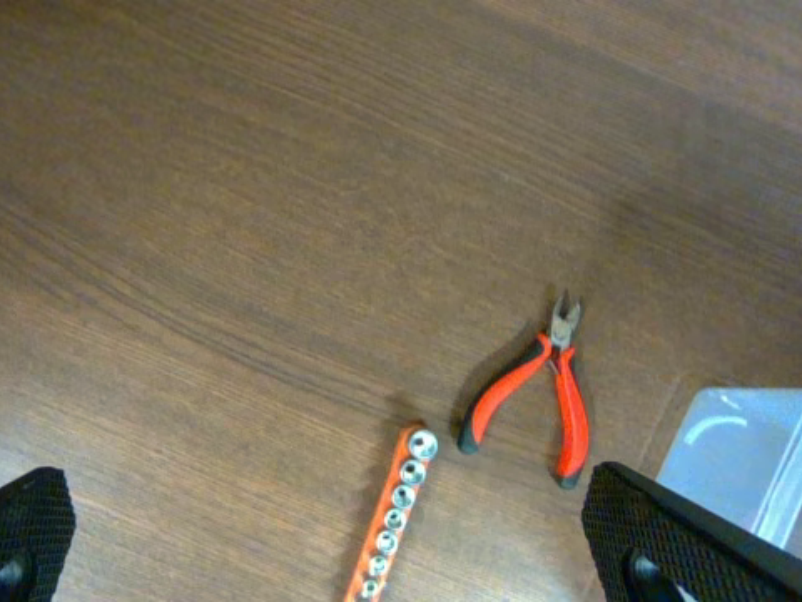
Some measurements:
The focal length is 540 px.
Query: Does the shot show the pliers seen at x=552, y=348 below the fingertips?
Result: No.
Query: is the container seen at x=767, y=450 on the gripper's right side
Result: yes
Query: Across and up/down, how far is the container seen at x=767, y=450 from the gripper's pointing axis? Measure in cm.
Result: Move 20.6 centimetres right and 10.2 centimetres down.
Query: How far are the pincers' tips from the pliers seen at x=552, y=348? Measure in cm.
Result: About 26.2 centimetres from the pliers seen at x=552, y=348.
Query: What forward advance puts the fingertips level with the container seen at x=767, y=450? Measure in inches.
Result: I'd say 5.0 inches.
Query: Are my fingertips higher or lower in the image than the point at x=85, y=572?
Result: In the image, the fingertips appear higher than the point at x=85, y=572.
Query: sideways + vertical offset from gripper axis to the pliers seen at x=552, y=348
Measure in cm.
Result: You'd move 13.1 centimetres right and 9.4 centimetres down.
